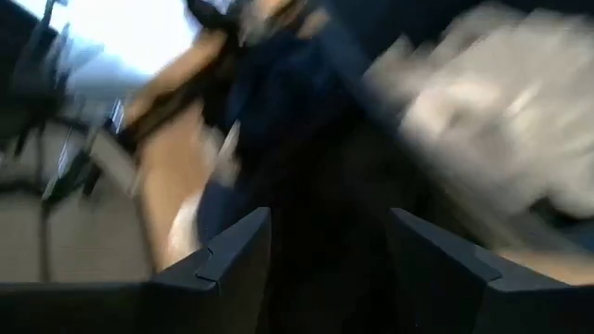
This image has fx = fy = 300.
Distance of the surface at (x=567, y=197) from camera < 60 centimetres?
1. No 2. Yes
2.
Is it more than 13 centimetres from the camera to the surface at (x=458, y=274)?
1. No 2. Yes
1.
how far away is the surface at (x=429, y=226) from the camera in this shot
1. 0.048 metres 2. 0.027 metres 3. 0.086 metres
3.
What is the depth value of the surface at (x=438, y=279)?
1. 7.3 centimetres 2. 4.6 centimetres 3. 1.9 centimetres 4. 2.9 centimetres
1.
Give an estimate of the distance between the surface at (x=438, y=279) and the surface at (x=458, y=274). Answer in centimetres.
0.9 centimetres.
